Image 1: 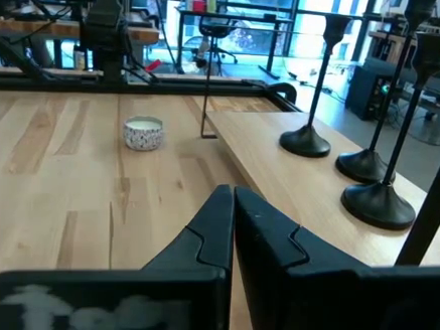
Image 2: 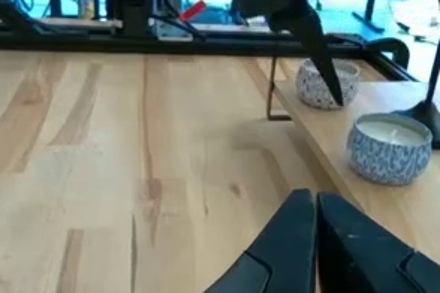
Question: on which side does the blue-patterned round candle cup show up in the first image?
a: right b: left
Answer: b

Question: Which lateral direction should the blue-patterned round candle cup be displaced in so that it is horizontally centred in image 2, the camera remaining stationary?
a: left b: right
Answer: a

